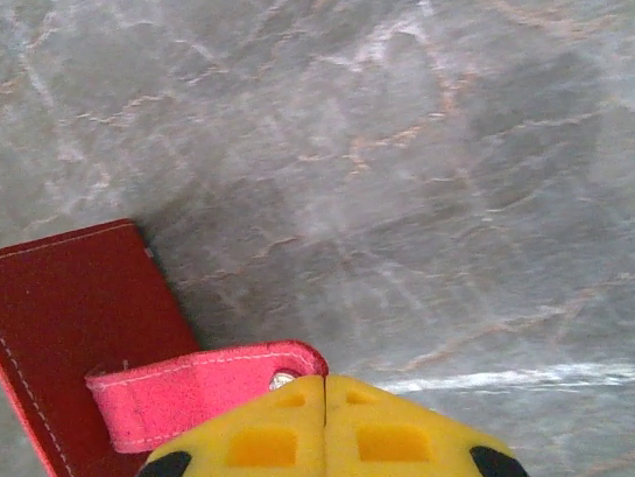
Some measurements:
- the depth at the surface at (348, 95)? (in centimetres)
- The camera is 13.5 cm from the surface at (348, 95).
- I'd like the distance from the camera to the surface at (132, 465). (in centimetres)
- About 13.4 cm.
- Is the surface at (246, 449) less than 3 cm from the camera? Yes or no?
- no
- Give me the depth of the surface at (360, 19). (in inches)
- 5.0 in, roughly.
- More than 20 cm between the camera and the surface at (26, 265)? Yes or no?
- no
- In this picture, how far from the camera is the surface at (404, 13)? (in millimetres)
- It's about 122 mm away.
